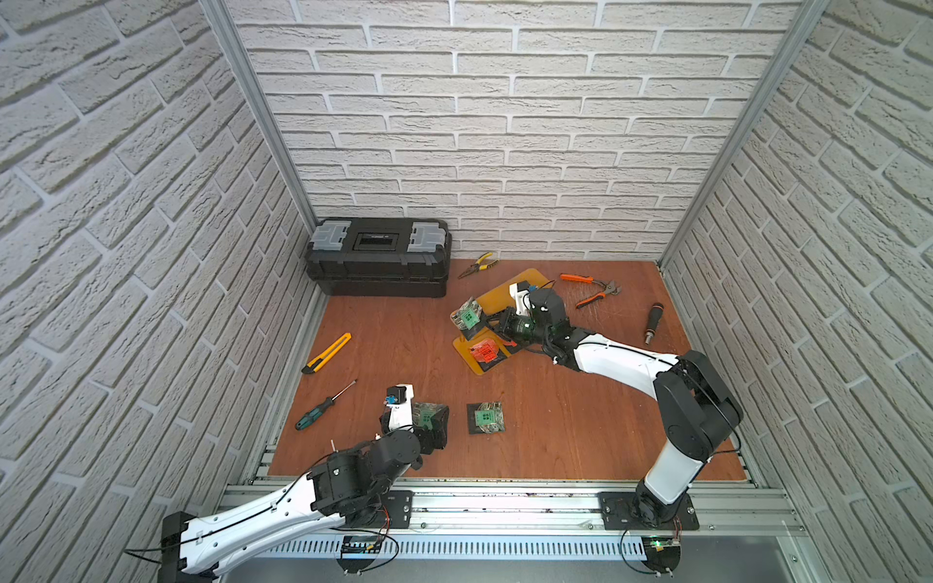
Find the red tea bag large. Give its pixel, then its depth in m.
(486, 352), 0.988 m
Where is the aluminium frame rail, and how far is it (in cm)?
(540, 513), 76.9 cm
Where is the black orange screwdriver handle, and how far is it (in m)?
(656, 310), 1.080 m
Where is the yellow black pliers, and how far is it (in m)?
(476, 266), 1.203 m
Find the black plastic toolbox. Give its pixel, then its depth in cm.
(364, 259), 99.7 cm
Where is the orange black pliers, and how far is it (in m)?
(611, 287), 1.145 m
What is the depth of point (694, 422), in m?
0.472
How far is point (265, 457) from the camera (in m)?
0.841
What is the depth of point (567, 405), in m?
0.909
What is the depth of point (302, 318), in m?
1.115
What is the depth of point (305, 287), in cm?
112.5
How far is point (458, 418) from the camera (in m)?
0.885
